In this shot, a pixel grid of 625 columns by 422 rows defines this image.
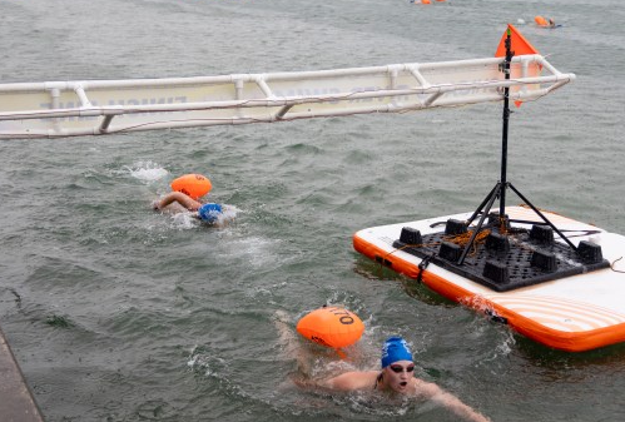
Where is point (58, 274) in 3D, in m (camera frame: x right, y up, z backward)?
(-3.83, -0.96, -12.71)

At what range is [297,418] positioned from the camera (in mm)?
8836

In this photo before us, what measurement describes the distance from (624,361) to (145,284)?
663 cm

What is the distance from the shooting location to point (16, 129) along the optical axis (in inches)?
312

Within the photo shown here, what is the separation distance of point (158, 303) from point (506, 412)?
201 inches

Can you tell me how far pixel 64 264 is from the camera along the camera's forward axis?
13064 mm

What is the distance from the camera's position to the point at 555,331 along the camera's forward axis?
9.52 m

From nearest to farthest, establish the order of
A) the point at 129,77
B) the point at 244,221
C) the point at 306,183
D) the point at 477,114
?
the point at 244,221, the point at 306,183, the point at 477,114, the point at 129,77

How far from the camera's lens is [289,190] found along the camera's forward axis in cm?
1782

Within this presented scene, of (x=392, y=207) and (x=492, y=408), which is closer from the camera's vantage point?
(x=492, y=408)

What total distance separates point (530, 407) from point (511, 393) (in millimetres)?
315

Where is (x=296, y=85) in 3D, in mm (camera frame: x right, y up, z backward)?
(-191, 1471, -9877)

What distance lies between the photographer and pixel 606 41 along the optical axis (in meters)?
45.7

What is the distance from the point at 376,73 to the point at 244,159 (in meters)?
10.8

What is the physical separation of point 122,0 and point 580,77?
48331 millimetres

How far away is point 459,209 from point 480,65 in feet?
21.2

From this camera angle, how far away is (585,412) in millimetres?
8997

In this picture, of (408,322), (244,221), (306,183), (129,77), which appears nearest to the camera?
(408,322)

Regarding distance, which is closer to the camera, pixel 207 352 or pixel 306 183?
pixel 207 352

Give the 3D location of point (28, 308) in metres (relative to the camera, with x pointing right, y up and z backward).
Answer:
(-3.88, -1.33, -11.54)

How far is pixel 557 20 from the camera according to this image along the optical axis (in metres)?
59.2

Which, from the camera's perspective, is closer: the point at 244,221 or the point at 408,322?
the point at 408,322

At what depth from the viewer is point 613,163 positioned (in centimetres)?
2066
